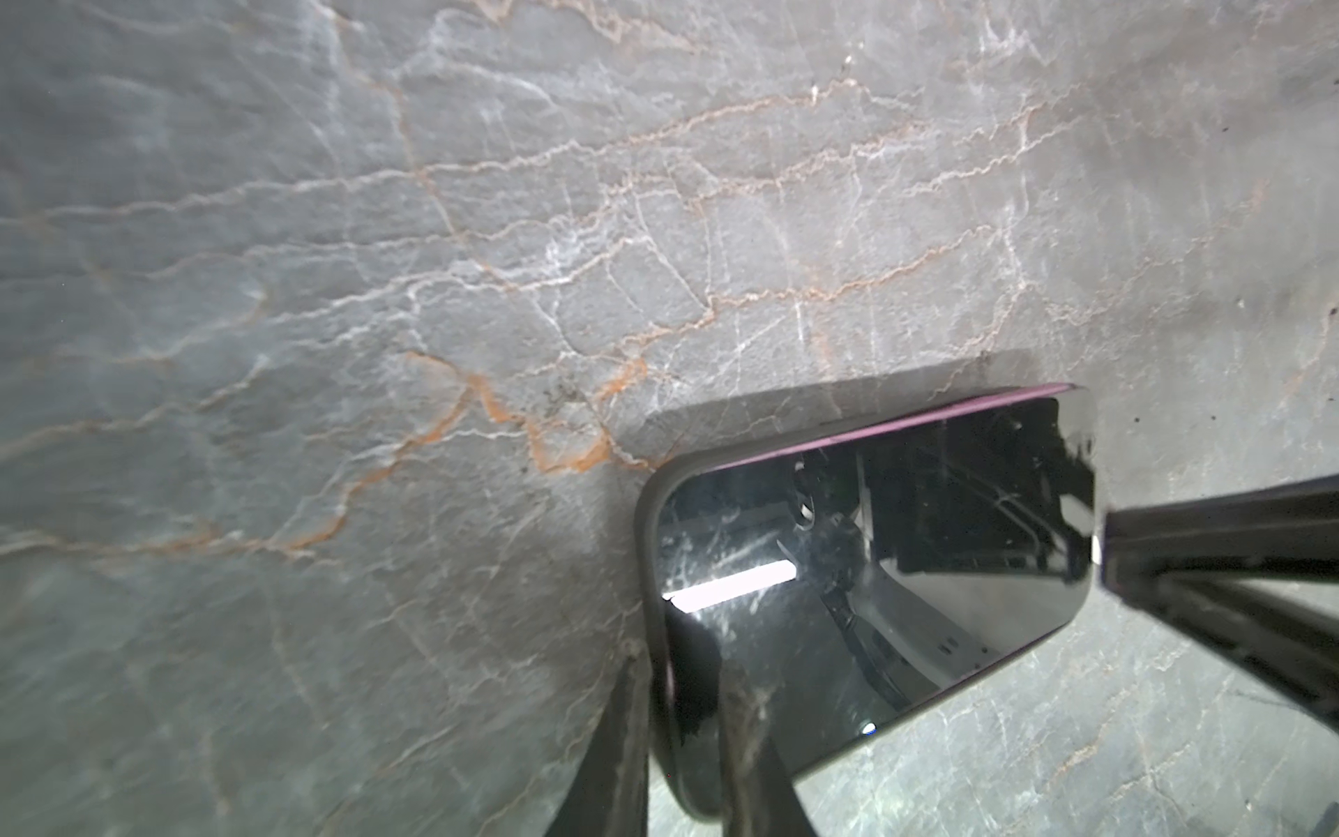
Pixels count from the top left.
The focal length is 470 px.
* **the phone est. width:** 3 in
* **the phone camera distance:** 4 in
